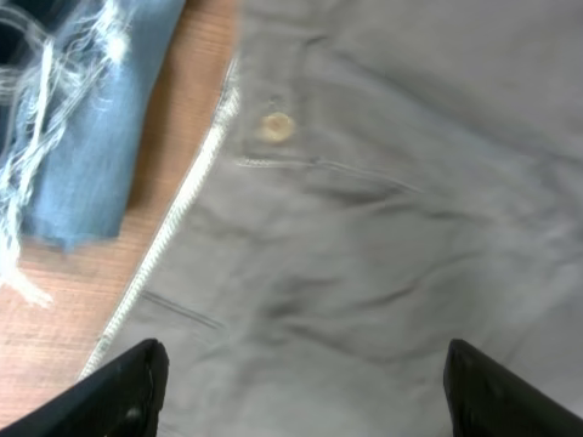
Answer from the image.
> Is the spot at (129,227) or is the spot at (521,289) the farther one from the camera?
spot at (521,289)
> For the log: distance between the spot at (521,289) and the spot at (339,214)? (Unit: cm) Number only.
15.0
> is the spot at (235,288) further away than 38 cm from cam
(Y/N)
N.
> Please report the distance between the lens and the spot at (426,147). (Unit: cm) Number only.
23.0
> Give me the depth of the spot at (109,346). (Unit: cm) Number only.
22.9
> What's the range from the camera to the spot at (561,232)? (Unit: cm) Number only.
26.4
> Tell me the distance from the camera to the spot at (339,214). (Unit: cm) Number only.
23.2
